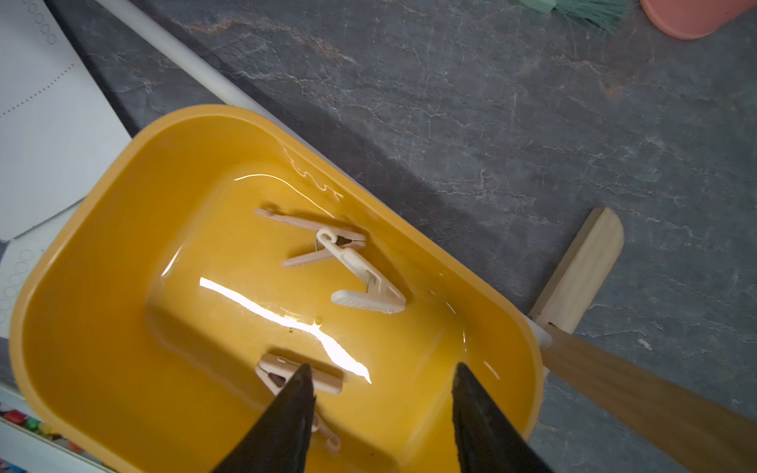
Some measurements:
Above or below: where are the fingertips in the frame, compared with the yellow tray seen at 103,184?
below
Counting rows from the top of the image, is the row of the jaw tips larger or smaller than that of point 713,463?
smaller
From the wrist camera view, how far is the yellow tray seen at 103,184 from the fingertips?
150 millimetres
